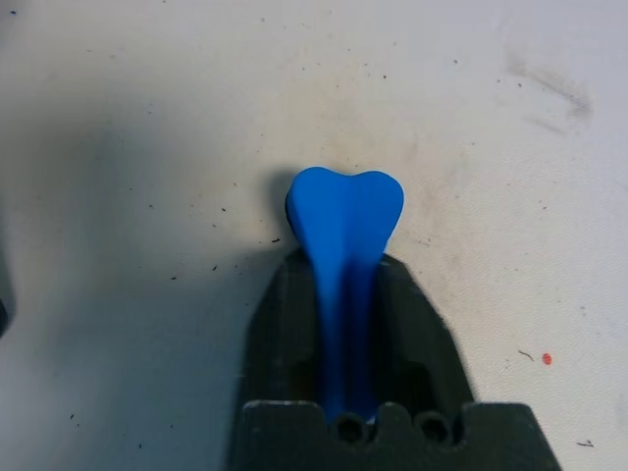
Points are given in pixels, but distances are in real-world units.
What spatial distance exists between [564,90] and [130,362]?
193mm

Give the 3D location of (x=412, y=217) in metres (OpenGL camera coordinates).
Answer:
(0.038, 0.006, -0.142)

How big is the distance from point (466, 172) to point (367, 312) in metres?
0.072

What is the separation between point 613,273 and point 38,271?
0.682 ft

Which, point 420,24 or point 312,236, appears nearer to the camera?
point 312,236

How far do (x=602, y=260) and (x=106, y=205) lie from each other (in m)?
0.183

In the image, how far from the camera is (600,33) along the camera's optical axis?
0.158 meters

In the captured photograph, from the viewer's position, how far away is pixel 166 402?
0.130 metres

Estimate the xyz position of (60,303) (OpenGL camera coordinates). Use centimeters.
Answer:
(-8.8, -2.4, -13.6)

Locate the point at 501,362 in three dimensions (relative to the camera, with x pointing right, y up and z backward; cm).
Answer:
(6.7, -4.4, -13.2)

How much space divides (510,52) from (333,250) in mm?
117

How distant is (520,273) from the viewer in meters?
0.138

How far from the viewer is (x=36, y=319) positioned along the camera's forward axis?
13.5 cm

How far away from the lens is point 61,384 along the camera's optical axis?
0.429 feet

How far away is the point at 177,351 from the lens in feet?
0.435

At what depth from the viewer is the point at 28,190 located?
14.4cm

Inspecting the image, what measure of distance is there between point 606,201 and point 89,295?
193mm

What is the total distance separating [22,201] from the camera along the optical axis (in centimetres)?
14.3

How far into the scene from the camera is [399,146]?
0.482ft
